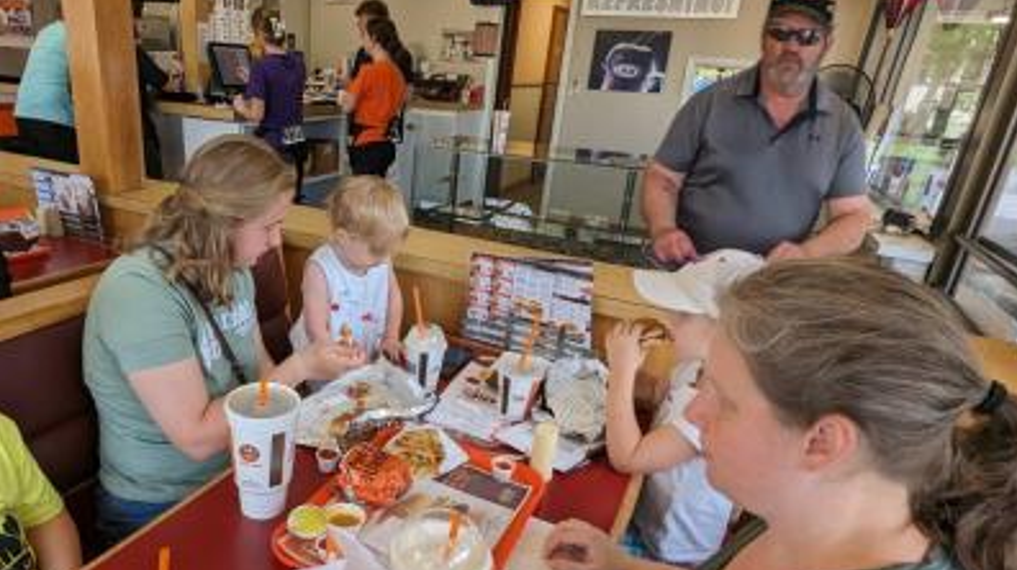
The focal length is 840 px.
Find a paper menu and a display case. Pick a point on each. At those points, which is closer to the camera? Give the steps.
Paper menu: pixel (527, 296), depth ≈ 147.2 cm
Display case: pixel (535, 198), depth ≈ 377.4 cm
Compare the depths: 147.2 < 377.4
Answer: paper menu
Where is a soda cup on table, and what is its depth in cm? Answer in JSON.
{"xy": [263, 445], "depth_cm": 98.6}
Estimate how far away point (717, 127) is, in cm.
178.5
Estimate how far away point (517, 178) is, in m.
3.706
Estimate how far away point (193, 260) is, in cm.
121.0
